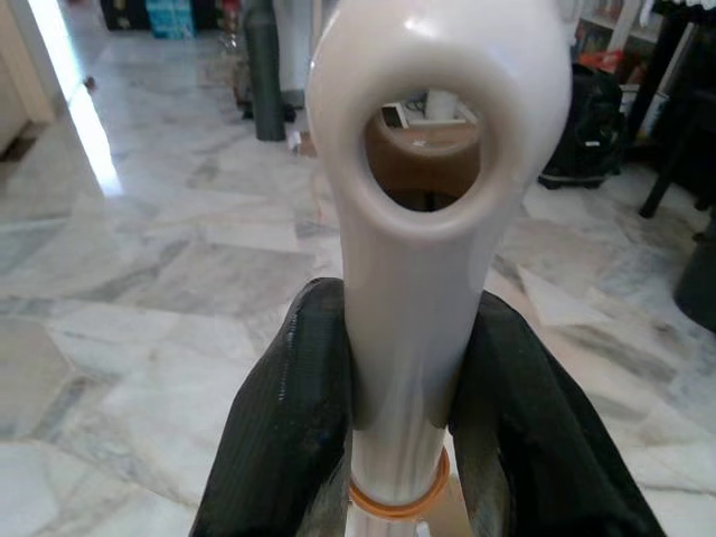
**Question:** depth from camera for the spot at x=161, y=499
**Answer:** around 79.4 cm

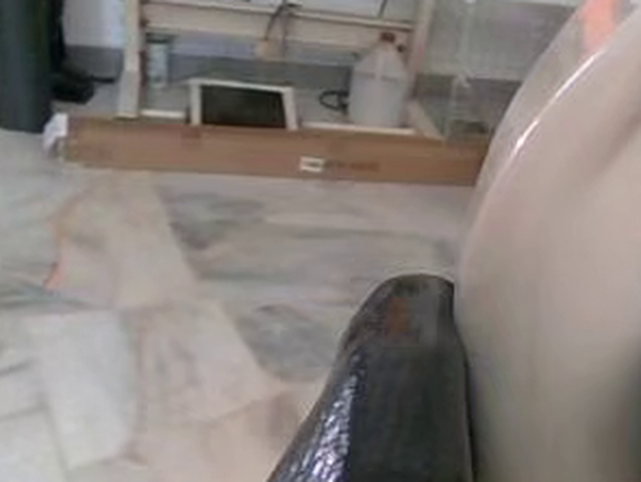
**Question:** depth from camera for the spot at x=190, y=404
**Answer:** around 120.0 cm

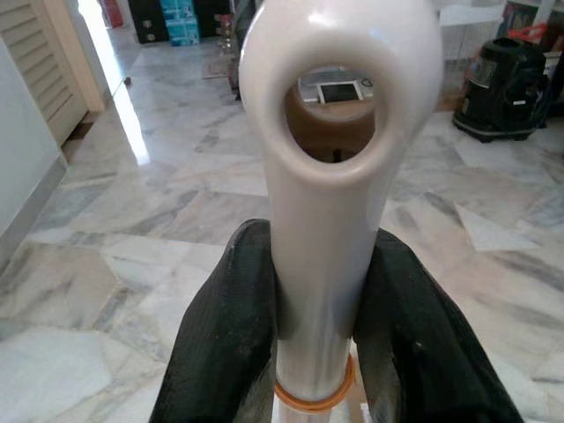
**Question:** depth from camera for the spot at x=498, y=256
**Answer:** around 108.0 cm

